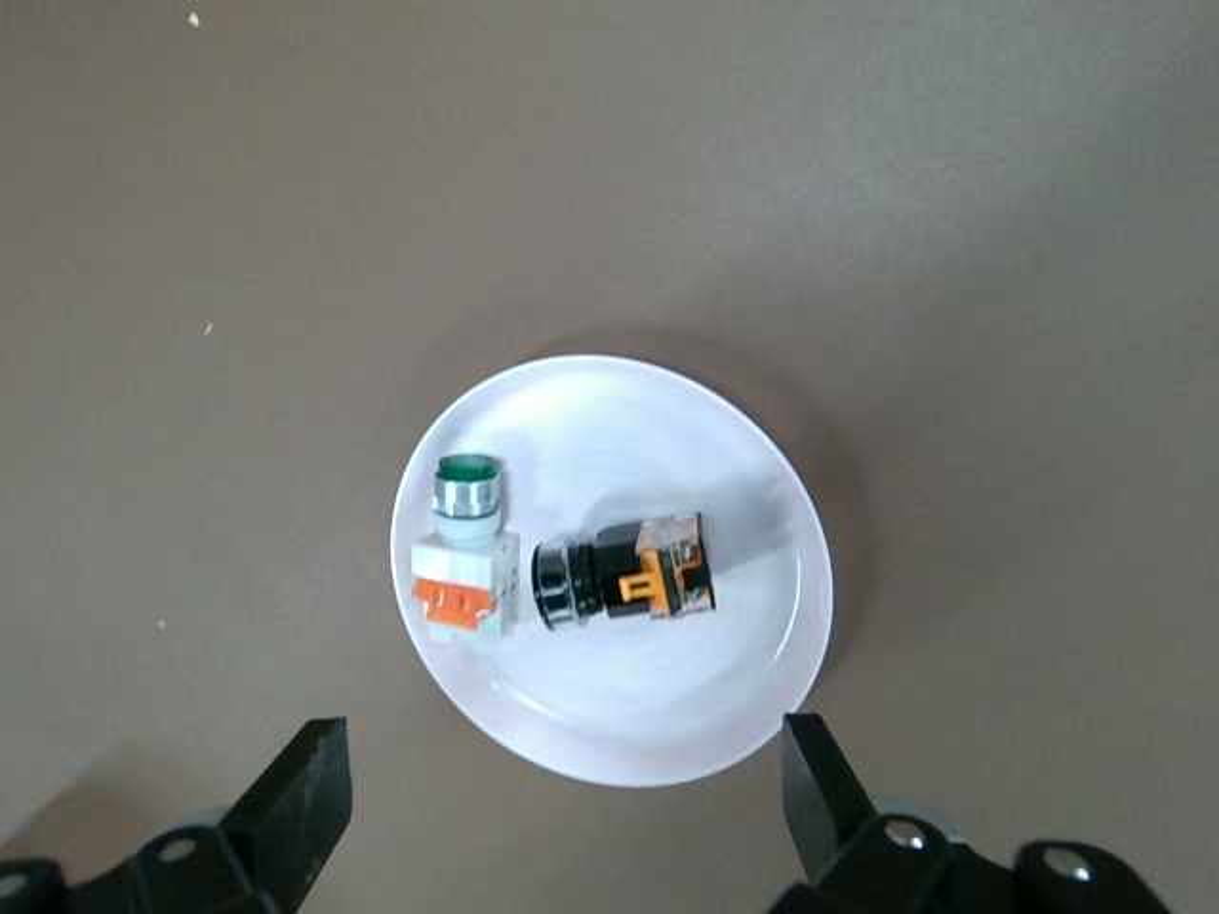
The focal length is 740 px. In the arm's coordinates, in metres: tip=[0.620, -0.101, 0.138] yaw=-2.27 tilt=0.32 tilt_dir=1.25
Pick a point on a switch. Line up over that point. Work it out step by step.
Switch: pixel (623, 570)
Spot straight below the gripper: (670, 556)
Offset right in the image ≈ -0.017 m
Offset up in the image ≈ -0.006 m
Image right, in the arm's axes = (cos(yaw), sin(yaw)) = (cos(-2.27), sin(-2.27)) = (-0.644, -0.765)
Image up, in the arm's axes = (-sin(yaw), cos(yaw)) = (0.765, -0.644)
Move = offset right × image right + offset up × image up = -0.017 × (-0.644, -0.765) + (-0.006) × (0.765, -0.644) = (0.006, 0.017) m
New position = tip + move = (0.620, -0.101) + (0.006, 0.017) = (0.626, -0.084) m
Distance to move = √(0.006² + 0.017²) = 0.018 m
Lined up before moving (within 0.02 m)? 0.018 < 0.02, so yes
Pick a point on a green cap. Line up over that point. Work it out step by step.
Green cap: pixel (467, 469)
Spot straight below the gripper: (670, 556)
Offset right in the image ≈ -0.086 m
Offset up in the image ≈ 0.024 m
Image right, in the arm's axes = (cos(yaw), sin(yaw)) = (cos(-2.27), sin(-2.27)) = (-0.644, -0.765)
Image up, in the arm's axes = (-sin(yaw), cos(yaw)) = (0.765, -0.644)
Move = offset right × image right + offset up × image up = -0.086 × (-0.644, -0.765) + 0.024 × (0.765, -0.644) = (0.074, 0.050) m
New position = tip + move = (0.620, -0.101) + (0.074, 0.050) = (0.694, -0.051) m
Distance to move = √(0.074² + 0.050²) = 0.089 m
Lined up before moving (within 0.02 m)? 0.089 ≥ 0.02, so no
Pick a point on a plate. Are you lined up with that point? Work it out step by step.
Plate: pixel (627, 705)
Spot straight below the gripper: (670, 556)
Offset right in the image ≈ -0.026 m
Offset up in the image ≈ -0.086 m
Image right, in the arm's axes = (cos(yaw), sin(yaw)) = (cos(-2.27), sin(-2.27)) = (-0.644, -0.765)
Image up, in the arm's axes = (-sin(yaw), cos(yaw)) = (0.765, -0.644)
Move = offset right × image right + offset up × image up = -0.026 × (-0.644, -0.765) + (-0.086) × (0.765, -0.644) = (-0.049, 0.075) m
New position = tip + move = (0.620, -0.101) + (-0.049, 0.075) = (0.571, -0.026) m
Distance to move = √((-0.049)² + 0.075²) = 0.090 m
Lined up (within 0.02 m)? 0.090 ≥ 0.02, so no
